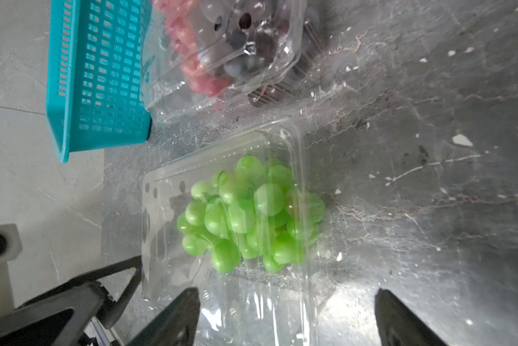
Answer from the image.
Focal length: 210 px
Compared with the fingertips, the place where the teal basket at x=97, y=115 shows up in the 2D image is higher.
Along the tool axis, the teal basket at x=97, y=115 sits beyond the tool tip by 9.1 in.
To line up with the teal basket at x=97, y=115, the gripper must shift left.
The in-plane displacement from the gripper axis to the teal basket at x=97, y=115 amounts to 10.5 in to the left and 1.2 in up.
